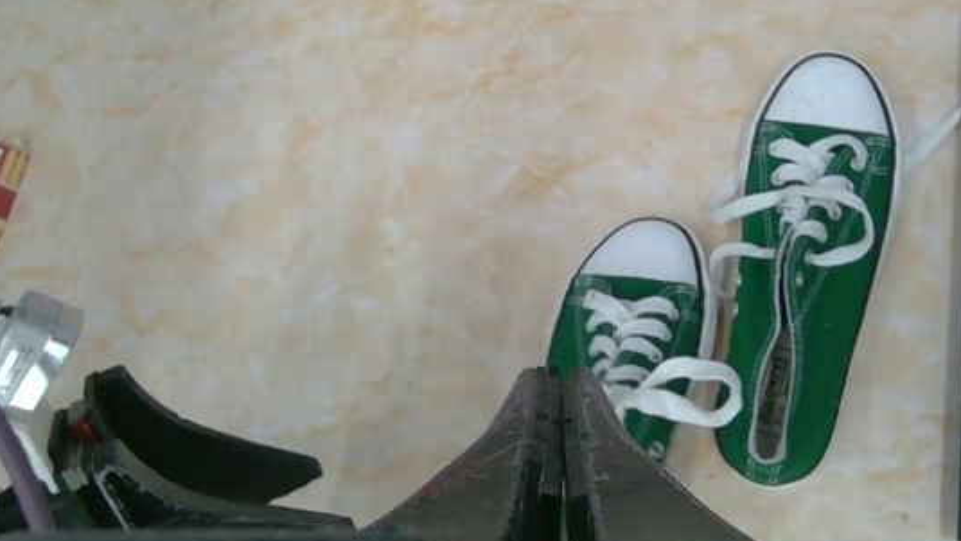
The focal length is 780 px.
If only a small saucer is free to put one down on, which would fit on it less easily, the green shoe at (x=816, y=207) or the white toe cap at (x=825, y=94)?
The green shoe
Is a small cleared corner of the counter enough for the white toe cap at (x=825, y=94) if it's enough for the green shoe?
Yes
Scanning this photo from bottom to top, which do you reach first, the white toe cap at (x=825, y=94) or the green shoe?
The green shoe
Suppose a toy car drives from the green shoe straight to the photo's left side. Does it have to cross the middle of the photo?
Yes
